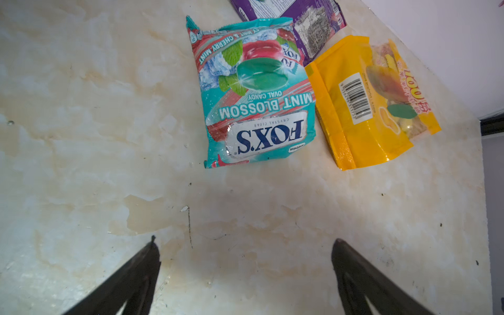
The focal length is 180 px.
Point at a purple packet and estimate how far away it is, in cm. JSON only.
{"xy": [317, 15], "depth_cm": 24.7}
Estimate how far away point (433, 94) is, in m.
0.378
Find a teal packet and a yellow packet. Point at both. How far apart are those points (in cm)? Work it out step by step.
Teal packet: pixel (258, 95), depth ≈ 17.5 cm
Yellow packet: pixel (373, 109), depth ≈ 19.0 cm
Gap across the image ≈ 12.7 cm
Depth gap = 19.0 − 17.5 = 1.5 cm
Distance = √(gap across the image² + depth gap²) = √(12.7² + 1.5²) = 12.8 cm
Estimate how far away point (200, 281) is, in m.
0.155
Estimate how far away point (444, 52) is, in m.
0.402
